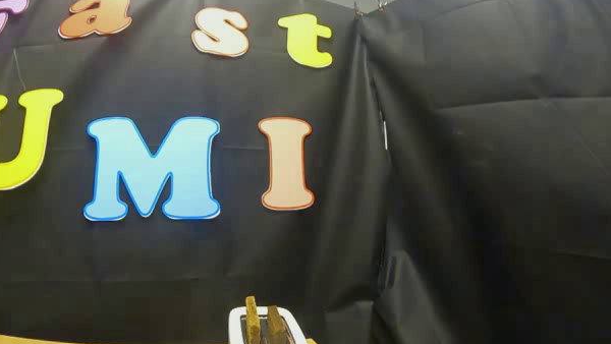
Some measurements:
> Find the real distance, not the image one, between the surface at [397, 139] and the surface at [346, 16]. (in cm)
73.3 centimetres
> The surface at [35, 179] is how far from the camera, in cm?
64.7 centimetres
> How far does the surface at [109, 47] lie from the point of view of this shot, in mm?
817 millimetres
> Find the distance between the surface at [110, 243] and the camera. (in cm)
72.6 centimetres
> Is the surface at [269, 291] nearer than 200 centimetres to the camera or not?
Yes
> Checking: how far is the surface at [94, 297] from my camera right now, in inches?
26.4 inches
